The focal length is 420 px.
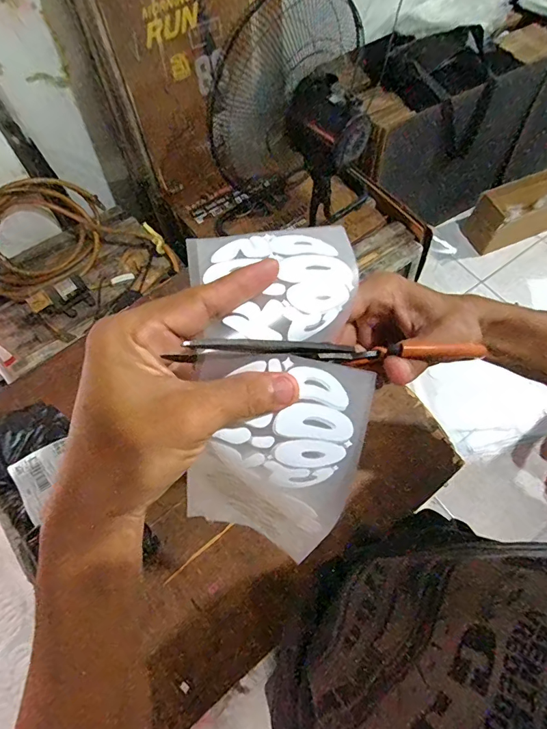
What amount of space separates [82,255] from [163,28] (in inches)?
22.42

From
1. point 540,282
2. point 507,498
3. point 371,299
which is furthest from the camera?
point 540,282

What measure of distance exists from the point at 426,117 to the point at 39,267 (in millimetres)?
1352

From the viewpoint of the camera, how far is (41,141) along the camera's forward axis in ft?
3.71

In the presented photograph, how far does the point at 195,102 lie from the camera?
1104 millimetres

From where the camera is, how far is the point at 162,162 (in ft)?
3.71

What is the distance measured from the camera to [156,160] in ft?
3.69

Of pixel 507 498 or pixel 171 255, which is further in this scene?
pixel 507 498

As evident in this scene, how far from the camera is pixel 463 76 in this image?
1529 millimetres

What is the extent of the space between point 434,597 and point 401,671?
53mm

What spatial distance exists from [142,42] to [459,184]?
1.28 metres

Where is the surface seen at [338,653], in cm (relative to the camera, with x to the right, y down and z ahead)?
(5.5, 24.4, 35.6)

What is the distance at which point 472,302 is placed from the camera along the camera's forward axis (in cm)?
29.2

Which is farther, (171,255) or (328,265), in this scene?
(171,255)

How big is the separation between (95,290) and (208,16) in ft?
2.30

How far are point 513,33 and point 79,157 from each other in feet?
5.37

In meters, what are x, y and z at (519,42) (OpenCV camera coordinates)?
(0.930, -1.214, 1.591)

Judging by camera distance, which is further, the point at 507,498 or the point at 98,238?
the point at 507,498

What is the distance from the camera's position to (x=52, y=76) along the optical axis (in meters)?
1.06

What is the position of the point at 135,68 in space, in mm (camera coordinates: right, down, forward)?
(-317, -679, 965)

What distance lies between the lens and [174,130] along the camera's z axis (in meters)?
1.10

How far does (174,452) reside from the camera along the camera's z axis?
17.3 cm

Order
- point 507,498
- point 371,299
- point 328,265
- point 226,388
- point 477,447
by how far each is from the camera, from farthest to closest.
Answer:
point 477,447 → point 507,498 → point 371,299 → point 328,265 → point 226,388
